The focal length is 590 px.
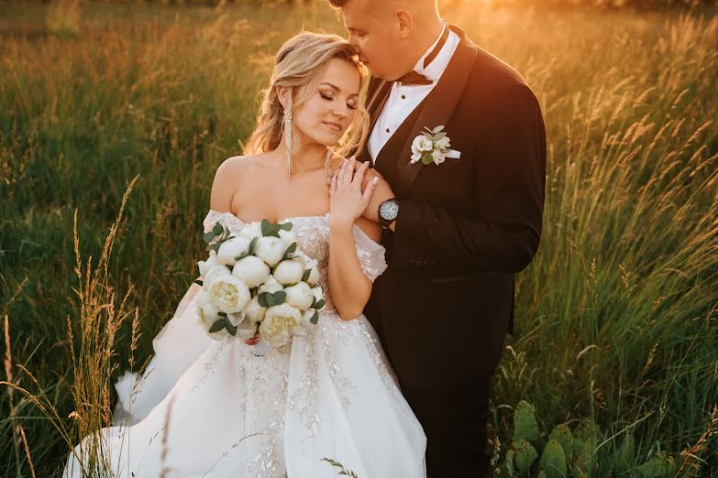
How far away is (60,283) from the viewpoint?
3759mm

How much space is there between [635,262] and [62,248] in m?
4.02

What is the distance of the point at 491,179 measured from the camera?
2444 millimetres

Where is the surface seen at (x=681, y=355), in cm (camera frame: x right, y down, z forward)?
(189, 69, 350)

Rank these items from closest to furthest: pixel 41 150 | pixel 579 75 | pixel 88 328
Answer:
pixel 88 328 < pixel 41 150 < pixel 579 75

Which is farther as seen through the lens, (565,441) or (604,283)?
(604,283)

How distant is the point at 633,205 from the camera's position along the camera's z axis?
14.1 ft

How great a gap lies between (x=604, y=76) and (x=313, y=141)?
4.76 metres

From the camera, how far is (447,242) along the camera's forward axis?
7.87 feet

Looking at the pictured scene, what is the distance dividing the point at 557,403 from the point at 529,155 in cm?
154

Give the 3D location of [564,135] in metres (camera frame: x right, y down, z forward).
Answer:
(2.05, -1.03, 5.88)

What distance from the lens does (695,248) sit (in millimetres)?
4087

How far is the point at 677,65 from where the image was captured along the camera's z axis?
20.8ft

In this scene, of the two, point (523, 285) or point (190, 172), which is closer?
point (523, 285)

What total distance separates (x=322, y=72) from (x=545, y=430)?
2181mm

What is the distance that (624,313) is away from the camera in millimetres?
3441

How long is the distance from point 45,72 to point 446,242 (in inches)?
230

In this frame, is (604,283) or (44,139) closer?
(604,283)

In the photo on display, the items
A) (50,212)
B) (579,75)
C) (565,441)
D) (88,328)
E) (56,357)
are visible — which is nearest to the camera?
(88,328)

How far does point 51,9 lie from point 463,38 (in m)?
10.1

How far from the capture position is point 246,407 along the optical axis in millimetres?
2506

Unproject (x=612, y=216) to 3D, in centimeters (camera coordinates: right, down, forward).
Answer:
(179, -16, 420)

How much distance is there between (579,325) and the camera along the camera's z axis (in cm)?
358
